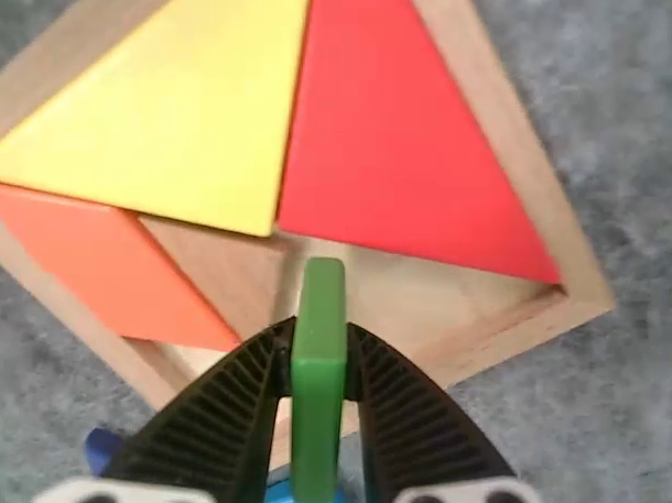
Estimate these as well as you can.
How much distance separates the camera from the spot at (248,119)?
About 11.0 cm.

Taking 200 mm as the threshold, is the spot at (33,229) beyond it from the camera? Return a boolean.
False

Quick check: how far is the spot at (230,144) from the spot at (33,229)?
About 5.3 cm.

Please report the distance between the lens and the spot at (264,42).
About 10.4 cm.

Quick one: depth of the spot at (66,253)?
About 12.3 cm.

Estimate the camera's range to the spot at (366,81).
About 10.8 cm.

